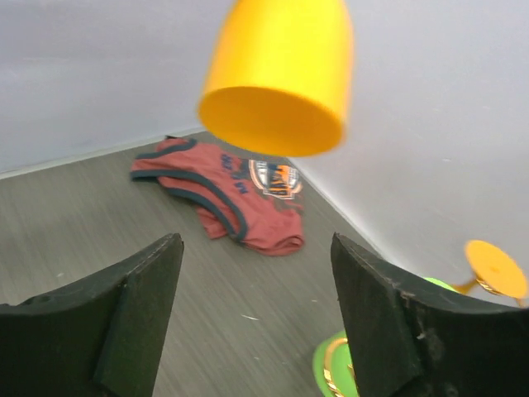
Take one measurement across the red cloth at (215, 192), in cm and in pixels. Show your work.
True size ≈ 33.8 cm
Endpoints: (132, 168), (300, 217)
Size in pixels = √((300 - 132)² + (217 - 168)²) = 175 px
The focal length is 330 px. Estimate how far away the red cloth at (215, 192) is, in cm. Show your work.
Distance = focal length × true size / size in pixels = 330 × 33.8 / 175 = 63.7 cm
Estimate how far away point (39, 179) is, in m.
0.57
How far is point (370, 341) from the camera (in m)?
0.10
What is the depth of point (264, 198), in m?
0.68
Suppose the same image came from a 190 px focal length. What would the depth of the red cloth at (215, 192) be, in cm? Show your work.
Distance = focal length × true size / size in pixels = 190 × 33.8 / 175 = 36.7 cm
